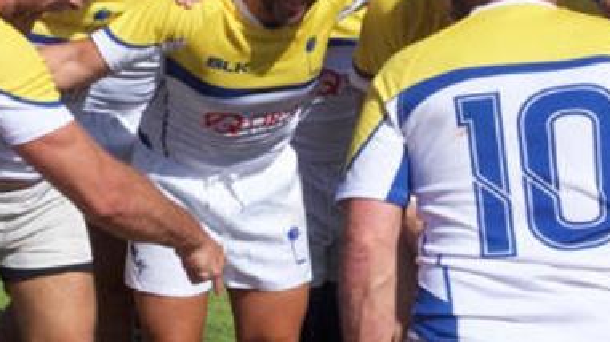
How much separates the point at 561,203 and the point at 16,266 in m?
2.50

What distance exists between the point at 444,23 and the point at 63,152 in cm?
179

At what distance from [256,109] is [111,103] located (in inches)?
38.8

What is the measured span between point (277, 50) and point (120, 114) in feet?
3.57

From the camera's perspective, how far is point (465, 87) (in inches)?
167

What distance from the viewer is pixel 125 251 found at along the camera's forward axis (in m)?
7.11

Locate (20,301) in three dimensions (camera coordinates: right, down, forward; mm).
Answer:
(-911, 417, 6270)

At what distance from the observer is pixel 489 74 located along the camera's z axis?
167 inches

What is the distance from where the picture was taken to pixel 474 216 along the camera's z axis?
4.28 metres

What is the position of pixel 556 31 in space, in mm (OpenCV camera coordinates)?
(556, -310, 4287)

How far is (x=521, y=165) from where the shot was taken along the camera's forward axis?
13.9 ft

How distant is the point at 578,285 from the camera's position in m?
4.27

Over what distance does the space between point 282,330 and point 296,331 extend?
0.08 meters

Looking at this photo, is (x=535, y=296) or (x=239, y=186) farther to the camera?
(x=239, y=186)

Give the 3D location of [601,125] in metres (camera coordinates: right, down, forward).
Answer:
(0.65, -0.10, 4.23)

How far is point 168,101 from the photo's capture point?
21.2 feet

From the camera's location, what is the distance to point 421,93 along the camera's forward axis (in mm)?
4292

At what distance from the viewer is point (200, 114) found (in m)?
6.37

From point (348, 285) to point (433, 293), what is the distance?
0.19m

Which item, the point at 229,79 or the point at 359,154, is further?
the point at 229,79

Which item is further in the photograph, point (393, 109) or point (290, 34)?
point (290, 34)
